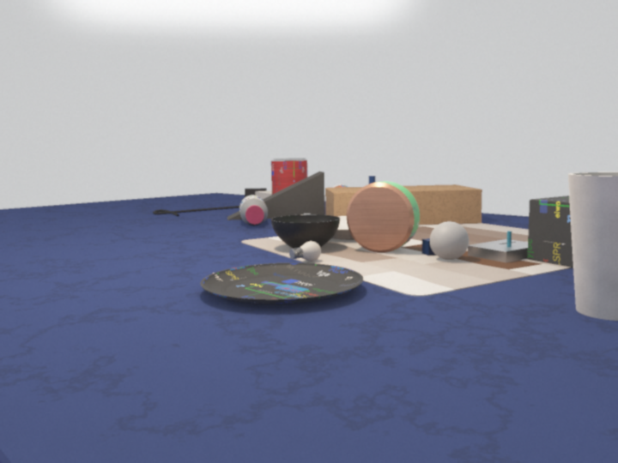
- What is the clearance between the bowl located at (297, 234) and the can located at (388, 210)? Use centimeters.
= 1
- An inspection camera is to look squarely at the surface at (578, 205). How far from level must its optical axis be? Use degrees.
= 6
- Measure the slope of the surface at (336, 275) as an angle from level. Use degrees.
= 19
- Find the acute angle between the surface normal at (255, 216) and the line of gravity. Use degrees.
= 90
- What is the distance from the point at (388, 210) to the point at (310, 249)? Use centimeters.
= 11
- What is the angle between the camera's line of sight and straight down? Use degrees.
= 82
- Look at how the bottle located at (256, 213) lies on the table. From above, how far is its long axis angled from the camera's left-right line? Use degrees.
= 83
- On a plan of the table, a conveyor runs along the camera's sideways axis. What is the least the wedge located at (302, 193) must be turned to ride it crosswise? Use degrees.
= 82
